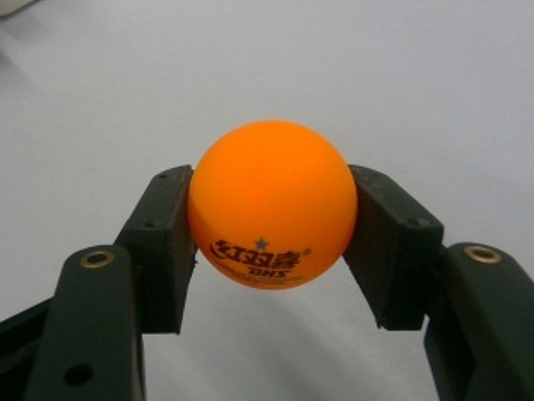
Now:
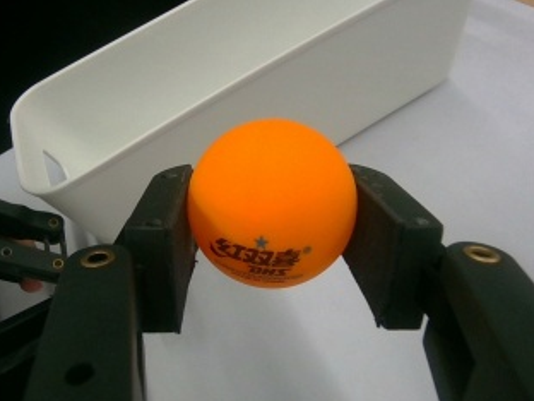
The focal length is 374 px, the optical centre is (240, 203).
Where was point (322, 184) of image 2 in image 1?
moved
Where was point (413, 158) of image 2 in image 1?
out of view
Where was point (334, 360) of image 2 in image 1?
[138, 18]
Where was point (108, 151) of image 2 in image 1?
out of view
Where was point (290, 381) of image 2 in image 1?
[112, 33]
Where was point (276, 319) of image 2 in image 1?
[103, 16]
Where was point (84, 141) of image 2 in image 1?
out of view
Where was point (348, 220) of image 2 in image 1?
on the gripper
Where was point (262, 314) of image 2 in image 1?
[94, 17]
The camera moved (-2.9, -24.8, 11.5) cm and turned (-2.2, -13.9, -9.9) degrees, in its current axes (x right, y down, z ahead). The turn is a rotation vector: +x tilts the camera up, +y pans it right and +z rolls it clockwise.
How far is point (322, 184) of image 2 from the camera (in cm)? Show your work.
Match in image 1: it moved, so can't triangulate
Depth ≈ 8.6 cm
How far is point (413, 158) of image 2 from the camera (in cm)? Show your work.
Match in image 1: out of view, so can't triangulate
Depth ≈ 24.4 cm
